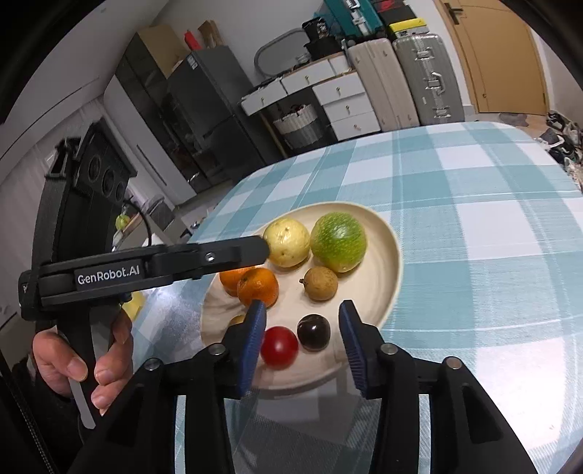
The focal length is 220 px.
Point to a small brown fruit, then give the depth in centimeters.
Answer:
(320, 283), 16.8 centimeters

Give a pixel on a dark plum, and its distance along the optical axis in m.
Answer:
(313,332), 0.143 m

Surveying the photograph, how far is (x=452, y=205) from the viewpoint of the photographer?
0.624ft

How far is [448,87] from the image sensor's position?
880 mm

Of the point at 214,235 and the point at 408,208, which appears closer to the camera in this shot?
the point at 408,208

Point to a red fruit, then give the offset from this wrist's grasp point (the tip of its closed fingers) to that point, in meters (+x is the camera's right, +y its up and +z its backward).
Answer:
(279, 347), offset (-0.017, -0.028, -0.013)

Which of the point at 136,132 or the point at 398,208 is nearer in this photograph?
the point at 398,208

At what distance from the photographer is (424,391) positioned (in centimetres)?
6.1

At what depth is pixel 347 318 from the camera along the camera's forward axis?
0.10 meters

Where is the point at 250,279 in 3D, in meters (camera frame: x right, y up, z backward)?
(-0.045, -0.024, -0.193)

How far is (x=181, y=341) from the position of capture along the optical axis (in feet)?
0.77

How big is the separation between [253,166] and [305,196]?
1831mm

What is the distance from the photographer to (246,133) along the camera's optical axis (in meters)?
1.71

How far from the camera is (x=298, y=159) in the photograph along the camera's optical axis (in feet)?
1.59

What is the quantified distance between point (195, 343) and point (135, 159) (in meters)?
3.46

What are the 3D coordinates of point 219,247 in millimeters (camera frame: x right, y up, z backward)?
(-49, 3, -126)

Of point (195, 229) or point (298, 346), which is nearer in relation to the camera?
point (298, 346)

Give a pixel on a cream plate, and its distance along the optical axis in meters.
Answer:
[386,255], 0.176 meters

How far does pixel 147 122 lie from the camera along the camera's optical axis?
75.38 inches

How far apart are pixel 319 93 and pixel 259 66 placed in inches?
31.97

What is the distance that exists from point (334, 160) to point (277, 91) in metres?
1.41
